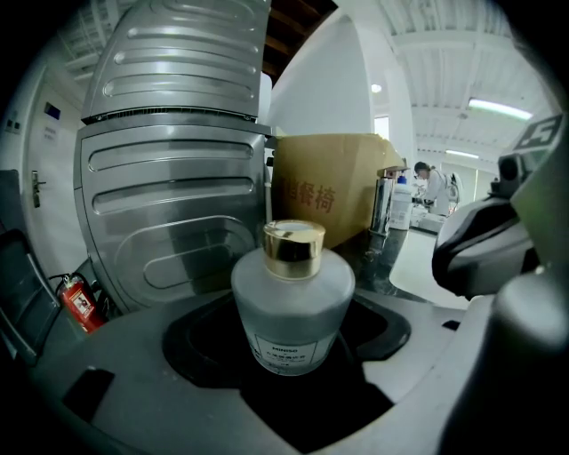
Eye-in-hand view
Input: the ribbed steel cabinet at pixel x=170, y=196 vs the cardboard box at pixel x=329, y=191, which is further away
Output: the cardboard box
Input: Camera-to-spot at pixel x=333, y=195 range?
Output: 0.434 m
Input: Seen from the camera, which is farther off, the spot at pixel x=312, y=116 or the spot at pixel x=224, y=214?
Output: the spot at pixel x=312, y=116
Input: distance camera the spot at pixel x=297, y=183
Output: 0.538 m
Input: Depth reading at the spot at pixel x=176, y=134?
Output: 0.208 m
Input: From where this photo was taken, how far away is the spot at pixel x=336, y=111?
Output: 0.818 m
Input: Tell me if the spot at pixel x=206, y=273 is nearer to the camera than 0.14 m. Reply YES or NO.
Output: NO
